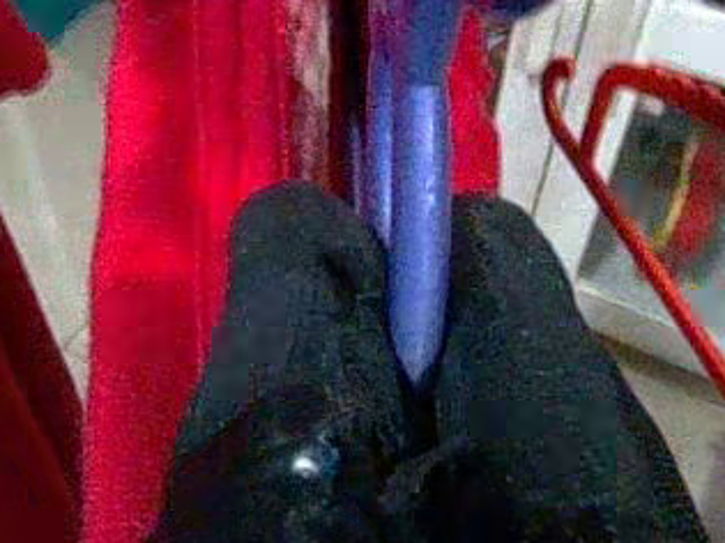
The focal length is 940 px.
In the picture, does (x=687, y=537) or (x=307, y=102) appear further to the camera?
(x=307, y=102)

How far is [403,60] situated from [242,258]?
21 mm

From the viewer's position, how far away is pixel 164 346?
0.13 m

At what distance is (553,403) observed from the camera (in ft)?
0.22

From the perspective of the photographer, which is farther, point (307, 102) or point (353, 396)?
point (307, 102)

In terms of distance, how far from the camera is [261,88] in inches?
5.35

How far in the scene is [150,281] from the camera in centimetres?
13.1

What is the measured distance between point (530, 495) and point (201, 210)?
8.5 cm

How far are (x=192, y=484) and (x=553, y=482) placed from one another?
0.02m

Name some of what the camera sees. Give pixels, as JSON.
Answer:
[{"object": "purple hanger", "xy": [399, 86]}]

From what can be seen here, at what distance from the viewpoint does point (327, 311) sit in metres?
0.07

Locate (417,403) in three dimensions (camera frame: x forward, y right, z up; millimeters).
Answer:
(74, 4, -10)

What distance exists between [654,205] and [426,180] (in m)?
0.96

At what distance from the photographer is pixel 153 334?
0.13 metres

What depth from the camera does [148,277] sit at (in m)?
0.13

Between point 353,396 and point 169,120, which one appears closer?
point 353,396

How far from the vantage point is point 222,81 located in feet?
0.45

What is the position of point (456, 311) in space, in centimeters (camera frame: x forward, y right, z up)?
(7.8, 0.8, -0.3)
